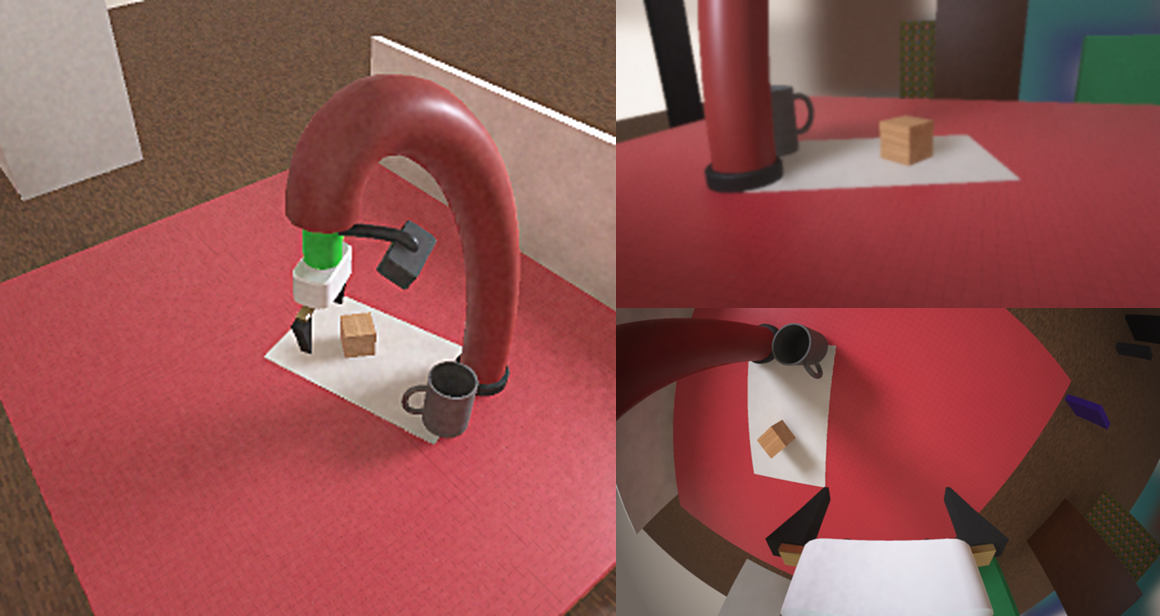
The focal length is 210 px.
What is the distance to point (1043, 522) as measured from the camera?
1586mm

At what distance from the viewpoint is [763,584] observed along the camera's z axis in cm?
172.9

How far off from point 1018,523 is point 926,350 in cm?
181.6

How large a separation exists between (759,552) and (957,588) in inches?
33.17

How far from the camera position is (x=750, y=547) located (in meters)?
0.63

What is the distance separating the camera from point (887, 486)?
1.638ft

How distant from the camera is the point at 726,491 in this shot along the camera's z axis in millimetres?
520

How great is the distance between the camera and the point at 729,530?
1.978 ft

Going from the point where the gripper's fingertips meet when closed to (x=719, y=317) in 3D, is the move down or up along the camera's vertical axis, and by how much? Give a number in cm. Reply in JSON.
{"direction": "up", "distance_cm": 38.0}

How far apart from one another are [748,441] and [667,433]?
46.2 cm

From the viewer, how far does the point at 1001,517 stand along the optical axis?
5.011ft

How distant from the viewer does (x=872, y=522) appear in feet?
1.81

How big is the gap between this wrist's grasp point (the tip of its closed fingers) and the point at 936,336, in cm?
35.2

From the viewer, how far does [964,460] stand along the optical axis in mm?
468

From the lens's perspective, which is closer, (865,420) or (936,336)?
(936,336)

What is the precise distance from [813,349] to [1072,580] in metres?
2.11

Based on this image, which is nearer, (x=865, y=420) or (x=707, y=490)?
(x=865, y=420)

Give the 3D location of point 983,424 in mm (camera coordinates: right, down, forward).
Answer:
(215, -85, 429)

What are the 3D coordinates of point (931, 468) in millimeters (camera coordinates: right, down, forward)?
(101, 16, 478)

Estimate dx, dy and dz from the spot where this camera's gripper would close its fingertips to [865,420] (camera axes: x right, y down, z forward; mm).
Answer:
(-46, -111, 280)

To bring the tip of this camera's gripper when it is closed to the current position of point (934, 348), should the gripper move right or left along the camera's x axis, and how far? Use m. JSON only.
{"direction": "right", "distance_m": 0.093}

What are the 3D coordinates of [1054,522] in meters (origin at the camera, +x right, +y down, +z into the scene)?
(1.582, 0.578, 1.473)

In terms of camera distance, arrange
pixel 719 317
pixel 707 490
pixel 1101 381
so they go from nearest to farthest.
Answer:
pixel 719 317 → pixel 707 490 → pixel 1101 381

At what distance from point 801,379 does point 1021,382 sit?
1.593 ft

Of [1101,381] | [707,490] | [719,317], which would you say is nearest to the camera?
[719,317]

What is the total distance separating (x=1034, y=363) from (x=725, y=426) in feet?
2.58
